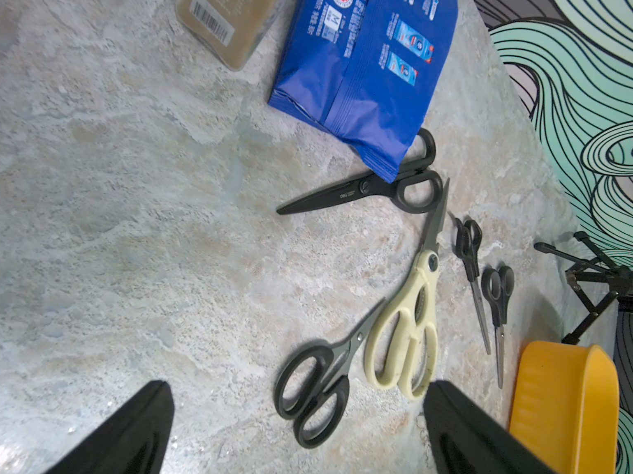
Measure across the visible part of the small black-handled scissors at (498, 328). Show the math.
True size ≈ 13.0 cm
Opposite edges: (498, 270), (498, 384)
Size in the image = 384 − 270 = 114 px
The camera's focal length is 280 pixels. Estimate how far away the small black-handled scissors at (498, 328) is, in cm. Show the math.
Distance from the camera = focal length × true size ÷ size in the image = 280 × 13.0 ÷ 114 = 31.9 cm
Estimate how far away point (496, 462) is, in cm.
6.3
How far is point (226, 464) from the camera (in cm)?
16.1
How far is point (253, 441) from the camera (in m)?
0.170
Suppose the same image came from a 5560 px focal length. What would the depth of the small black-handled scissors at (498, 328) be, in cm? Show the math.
Distance from the camera = focal length × true size ÷ size in the image = 5560 × 13.0 ÷ 114 = 634.0 cm
